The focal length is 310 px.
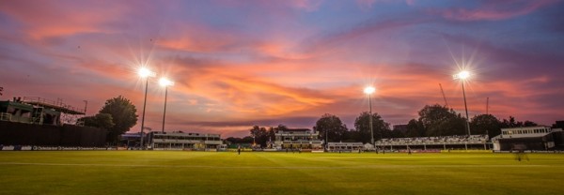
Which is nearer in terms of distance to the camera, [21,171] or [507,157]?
[21,171]

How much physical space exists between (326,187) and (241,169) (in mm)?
9760

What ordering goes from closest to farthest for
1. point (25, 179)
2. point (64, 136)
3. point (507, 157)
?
point (25, 179) < point (507, 157) < point (64, 136)

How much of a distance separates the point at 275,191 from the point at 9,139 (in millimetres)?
67048

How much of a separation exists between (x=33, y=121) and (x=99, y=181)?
238ft

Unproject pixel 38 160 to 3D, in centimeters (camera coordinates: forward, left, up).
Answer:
(2456, 1938, -504)

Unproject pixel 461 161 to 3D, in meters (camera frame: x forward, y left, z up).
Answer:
(32.88, -19.04, -6.85)

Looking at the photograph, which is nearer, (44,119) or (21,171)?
(21,171)

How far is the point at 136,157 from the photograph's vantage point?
115 ft

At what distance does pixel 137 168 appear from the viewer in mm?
19234

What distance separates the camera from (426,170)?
1975cm

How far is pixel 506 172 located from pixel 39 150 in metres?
70.7

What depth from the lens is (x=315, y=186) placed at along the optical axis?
11578 mm

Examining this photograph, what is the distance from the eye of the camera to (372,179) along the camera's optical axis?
45.7 feet

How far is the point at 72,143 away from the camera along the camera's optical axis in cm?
7125

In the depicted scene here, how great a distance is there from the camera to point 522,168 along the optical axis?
21.5 metres

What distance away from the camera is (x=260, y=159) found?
120 ft

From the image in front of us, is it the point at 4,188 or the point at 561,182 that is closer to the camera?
the point at 4,188

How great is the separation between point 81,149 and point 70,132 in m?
4.71

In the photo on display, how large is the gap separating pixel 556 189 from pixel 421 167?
1198 cm

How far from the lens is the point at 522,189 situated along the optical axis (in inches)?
421

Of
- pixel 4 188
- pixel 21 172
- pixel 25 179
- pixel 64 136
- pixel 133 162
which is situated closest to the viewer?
pixel 4 188

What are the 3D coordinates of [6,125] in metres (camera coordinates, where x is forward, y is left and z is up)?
(55.25, 49.31, -4.96)
